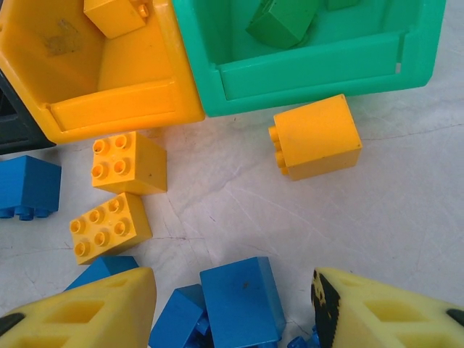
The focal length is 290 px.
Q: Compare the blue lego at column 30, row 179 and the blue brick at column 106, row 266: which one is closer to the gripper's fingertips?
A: The blue brick.
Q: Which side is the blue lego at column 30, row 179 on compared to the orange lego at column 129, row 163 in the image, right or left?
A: Left.
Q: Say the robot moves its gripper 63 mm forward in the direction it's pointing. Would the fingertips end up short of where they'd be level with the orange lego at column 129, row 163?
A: Yes.
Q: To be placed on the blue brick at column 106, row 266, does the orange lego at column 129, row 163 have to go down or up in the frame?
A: Down.
